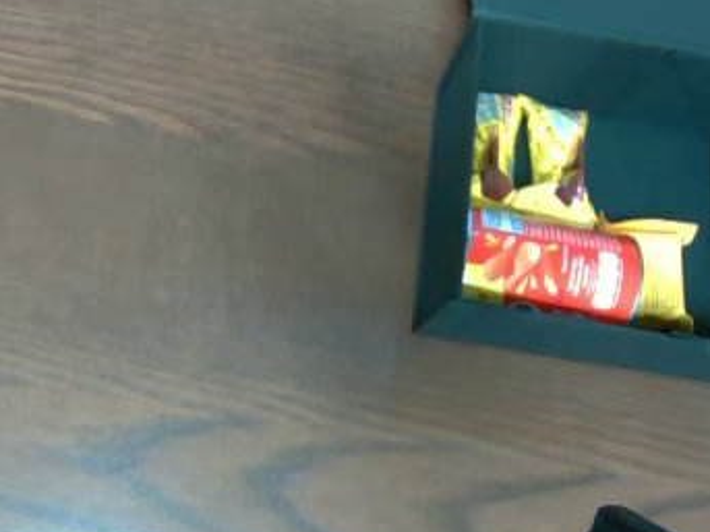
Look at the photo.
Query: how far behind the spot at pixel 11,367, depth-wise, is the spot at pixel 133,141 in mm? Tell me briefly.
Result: It's 63 mm deeper.
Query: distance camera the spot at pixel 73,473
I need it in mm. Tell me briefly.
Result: Looks like 364 mm.
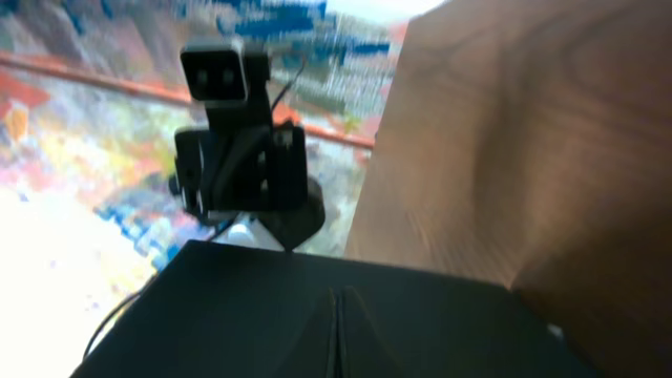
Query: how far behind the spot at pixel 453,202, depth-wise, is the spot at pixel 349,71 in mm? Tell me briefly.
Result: It's 675 mm deeper.
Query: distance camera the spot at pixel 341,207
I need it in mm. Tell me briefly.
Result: Looks like 1265 mm.
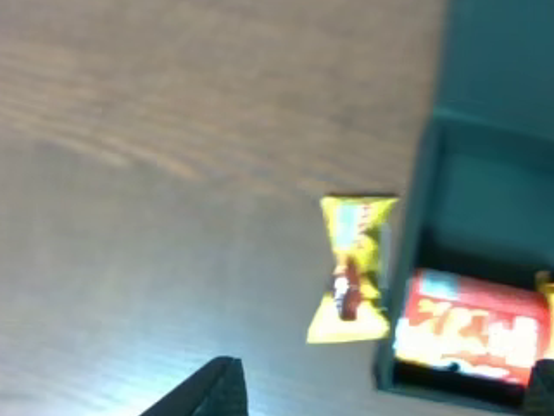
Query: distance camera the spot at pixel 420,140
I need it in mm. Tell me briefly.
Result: Looks like 437 mm.
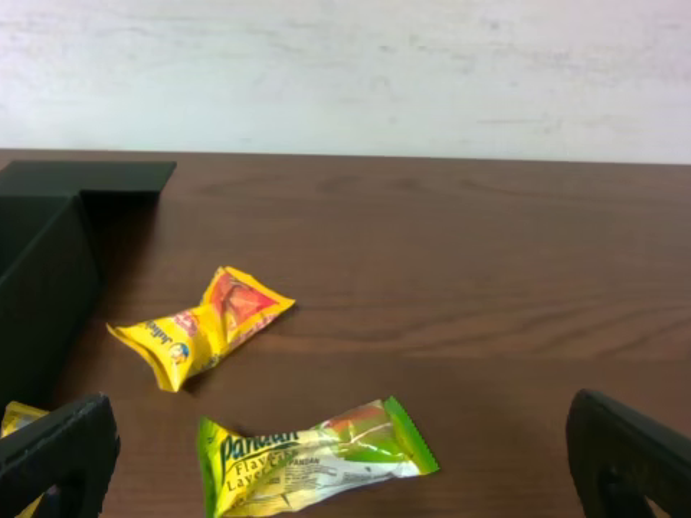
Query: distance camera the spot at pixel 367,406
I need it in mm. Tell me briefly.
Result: Looks like 277 mm.
